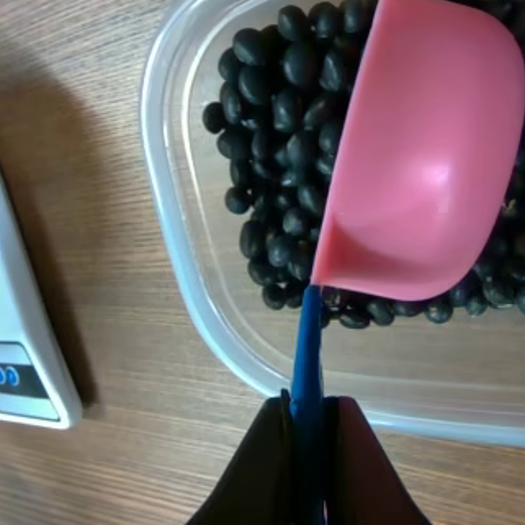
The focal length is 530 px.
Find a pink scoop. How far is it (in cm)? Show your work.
Position in the image: (435, 116)
Endpoints: (392, 299), (462, 6)
Span in pixels = √((462 − 392)² + (299 − 6)²) = 301 px
Actual span ≈ 6.8 cm
Distance = focal length × actual span ÷ span in pixels = 530 × 6.8 ÷ 301 = 12.0 cm
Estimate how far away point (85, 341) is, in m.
0.304
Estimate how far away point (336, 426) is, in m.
0.079
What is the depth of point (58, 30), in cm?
24.6
